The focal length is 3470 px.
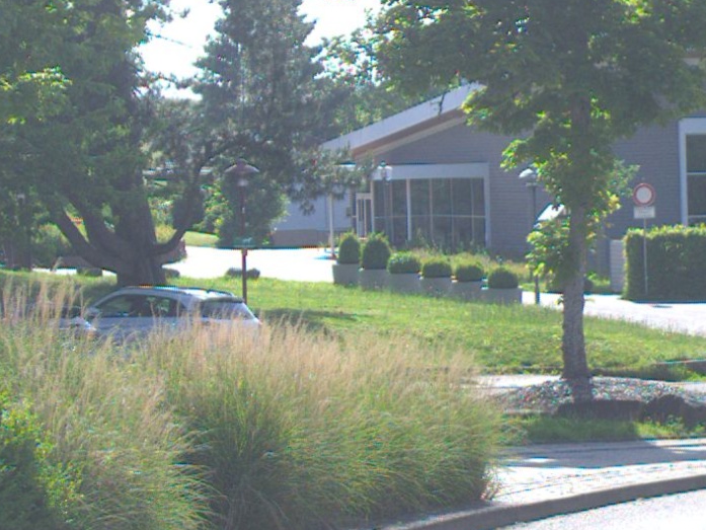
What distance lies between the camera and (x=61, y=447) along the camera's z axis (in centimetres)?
1498

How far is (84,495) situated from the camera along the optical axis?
594 inches

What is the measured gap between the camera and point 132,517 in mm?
15731

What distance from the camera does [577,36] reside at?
4380 centimetres

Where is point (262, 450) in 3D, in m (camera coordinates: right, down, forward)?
(-0.49, 1.01, 19.03)

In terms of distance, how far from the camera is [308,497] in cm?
1906

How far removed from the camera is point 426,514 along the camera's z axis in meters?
22.1

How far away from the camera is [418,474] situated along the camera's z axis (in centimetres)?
2154

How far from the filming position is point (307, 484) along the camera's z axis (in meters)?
19.0

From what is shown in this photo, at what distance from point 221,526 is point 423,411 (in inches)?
214

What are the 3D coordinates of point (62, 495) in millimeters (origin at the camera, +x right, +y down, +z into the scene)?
(-1259, 991, 15024)

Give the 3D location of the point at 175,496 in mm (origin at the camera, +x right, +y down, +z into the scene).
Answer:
(-832, 1074, 16247)

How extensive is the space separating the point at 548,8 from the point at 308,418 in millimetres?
25227

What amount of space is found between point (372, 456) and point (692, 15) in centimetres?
2562

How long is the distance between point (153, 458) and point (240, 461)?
2912 mm

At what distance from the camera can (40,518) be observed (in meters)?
14.8
